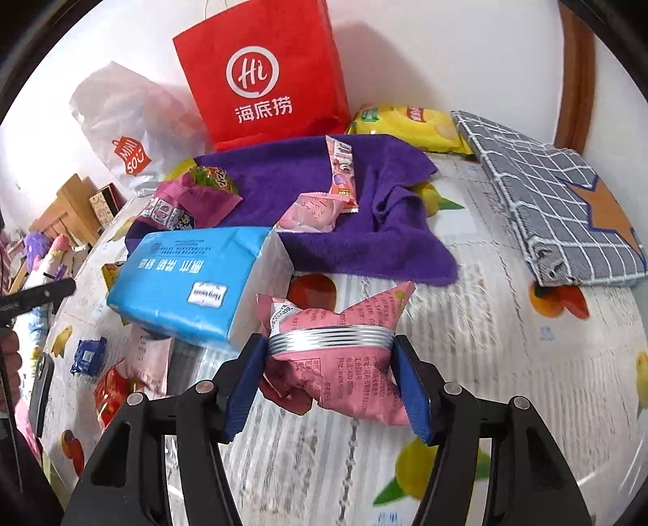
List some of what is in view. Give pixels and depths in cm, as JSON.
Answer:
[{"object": "fruit-print tablecloth", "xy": [506, 364], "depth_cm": 13.2}, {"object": "magenta packet", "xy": [190, 204], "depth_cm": 24.0}, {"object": "pink snack packet", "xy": [336, 356], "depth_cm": 9.6}, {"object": "purple towel", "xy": [365, 202], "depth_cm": 24.1}, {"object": "blue tissue pack", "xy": [195, 283], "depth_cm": 14.3}, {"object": "pale pink packet", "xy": [312, 213], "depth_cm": 22.1}]

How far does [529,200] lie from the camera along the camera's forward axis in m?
0.179

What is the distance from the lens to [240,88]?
0.268m

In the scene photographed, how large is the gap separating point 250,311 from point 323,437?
3.53 inches

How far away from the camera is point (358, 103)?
37.1 centimetres

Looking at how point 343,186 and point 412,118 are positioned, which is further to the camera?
point 412,118

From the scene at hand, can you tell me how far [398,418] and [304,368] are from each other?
1.86 inches

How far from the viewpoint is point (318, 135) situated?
319 millimetres

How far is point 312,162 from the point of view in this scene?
12.65 inches

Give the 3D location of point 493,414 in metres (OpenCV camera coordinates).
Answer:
(0.055, 0.047, 0.060)

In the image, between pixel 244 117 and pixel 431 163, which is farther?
pixel 244 117

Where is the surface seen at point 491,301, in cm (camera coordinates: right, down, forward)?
(12.5, 2.0, 16.3)

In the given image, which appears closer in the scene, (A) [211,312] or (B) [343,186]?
(A) [211,312]

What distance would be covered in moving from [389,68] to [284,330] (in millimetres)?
449

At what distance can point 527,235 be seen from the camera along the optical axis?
166mm

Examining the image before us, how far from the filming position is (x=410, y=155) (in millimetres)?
259

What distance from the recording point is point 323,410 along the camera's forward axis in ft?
0.462

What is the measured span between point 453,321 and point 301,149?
29.5 centimetres
